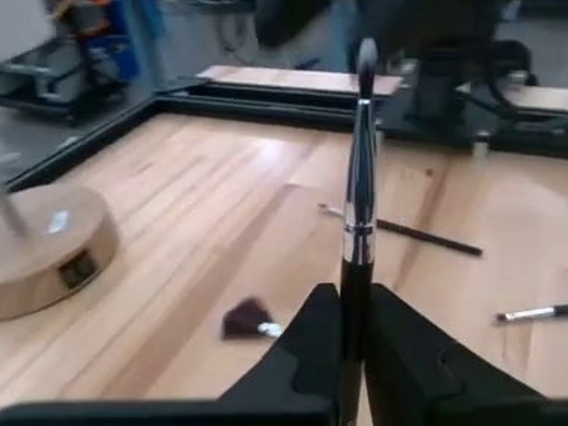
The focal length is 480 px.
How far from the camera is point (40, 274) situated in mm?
349

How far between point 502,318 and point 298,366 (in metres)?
0.273

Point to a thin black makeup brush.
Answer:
[358,178]

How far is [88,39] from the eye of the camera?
2892mm

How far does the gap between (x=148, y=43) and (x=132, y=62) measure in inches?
16.47

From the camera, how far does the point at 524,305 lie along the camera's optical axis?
307mm

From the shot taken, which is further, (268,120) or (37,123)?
(37,123)

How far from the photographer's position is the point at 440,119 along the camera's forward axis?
49.0 cm

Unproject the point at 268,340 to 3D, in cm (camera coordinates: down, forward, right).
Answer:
(8.3, 30.8, -1.0)

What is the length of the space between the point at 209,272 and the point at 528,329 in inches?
8.97

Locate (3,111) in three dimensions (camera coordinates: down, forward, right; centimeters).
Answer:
(-66.7, 326.1, -184.7)

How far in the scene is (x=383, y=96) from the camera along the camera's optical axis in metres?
0.591

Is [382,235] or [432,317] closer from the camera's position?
[432,317]

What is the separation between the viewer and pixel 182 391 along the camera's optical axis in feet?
0.933

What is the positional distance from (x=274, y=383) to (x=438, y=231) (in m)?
0.343

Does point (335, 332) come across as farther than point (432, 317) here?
No

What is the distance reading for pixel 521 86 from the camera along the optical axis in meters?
0.586

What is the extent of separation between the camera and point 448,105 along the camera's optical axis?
48.7cm
